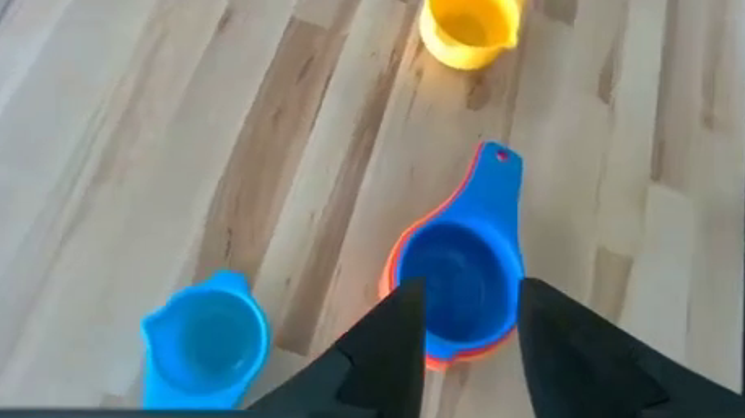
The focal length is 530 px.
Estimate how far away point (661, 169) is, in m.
0.437
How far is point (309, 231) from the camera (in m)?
0.347
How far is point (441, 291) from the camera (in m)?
0.313
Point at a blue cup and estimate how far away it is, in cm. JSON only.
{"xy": [459, 274], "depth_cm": 32.1}
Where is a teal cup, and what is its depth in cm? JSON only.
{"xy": [207, 340], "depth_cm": 30.5}
